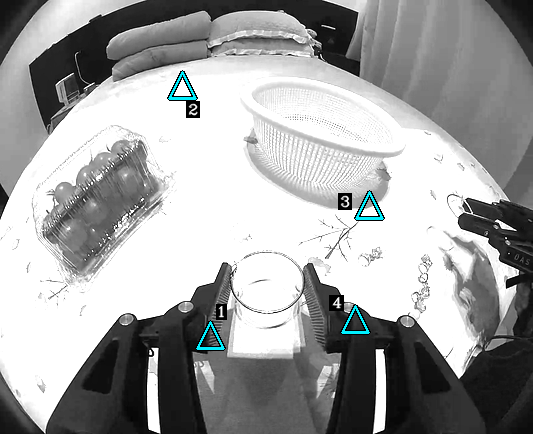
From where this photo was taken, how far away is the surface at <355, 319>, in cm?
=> 6.8 centimetres.
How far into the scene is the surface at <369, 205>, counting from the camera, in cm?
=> 21.7 centimetres.
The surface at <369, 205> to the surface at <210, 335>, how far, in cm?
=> 21.5 centimetres.
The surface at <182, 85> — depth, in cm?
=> 47.1 centimetres.
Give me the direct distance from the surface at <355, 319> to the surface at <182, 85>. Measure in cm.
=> 64.3 centimetres.
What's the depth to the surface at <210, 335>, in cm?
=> 6.4 centimetres.
